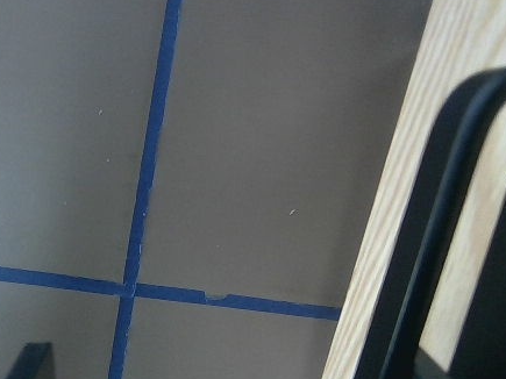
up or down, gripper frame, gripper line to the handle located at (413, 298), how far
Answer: 29 mm up relative to the gripper axis.
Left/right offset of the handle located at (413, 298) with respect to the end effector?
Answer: 42 mm to the right, approximately.
